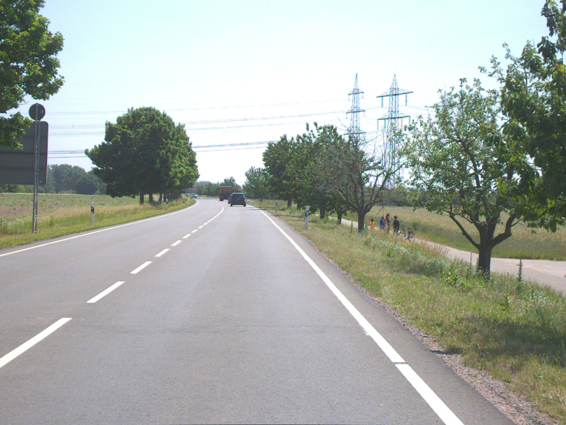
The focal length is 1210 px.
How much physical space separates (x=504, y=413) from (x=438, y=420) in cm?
60

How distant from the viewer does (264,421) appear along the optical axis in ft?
26.5

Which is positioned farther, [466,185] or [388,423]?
[466,185]

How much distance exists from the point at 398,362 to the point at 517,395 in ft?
5.46

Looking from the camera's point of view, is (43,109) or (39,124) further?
(43,109)

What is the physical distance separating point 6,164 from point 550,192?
3137 cm

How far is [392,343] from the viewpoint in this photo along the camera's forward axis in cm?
1243

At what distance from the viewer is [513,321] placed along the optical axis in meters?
15.6

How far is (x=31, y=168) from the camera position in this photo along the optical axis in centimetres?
4318

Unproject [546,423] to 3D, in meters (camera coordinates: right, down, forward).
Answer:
(1.77, 1.41, 8.19)

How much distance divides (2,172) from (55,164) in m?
1.90

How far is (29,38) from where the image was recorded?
35.3m

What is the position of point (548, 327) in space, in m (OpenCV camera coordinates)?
(3.38, 1.45, 15.53)

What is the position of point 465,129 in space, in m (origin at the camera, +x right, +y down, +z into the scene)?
(4.52, -2.04, 30.09)

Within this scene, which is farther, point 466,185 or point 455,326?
point 466,185

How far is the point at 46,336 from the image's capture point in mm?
12591

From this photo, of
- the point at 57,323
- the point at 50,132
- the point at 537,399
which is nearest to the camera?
the point at 537,399

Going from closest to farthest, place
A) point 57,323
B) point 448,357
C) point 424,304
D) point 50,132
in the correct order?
point 448,357, point 57,323, point 424,304, point 50,132

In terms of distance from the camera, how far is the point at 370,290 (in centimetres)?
1912

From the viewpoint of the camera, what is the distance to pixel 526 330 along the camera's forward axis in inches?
567

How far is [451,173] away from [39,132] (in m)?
20.3

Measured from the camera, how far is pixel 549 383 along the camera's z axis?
10.0m

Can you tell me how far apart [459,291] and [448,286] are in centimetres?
147
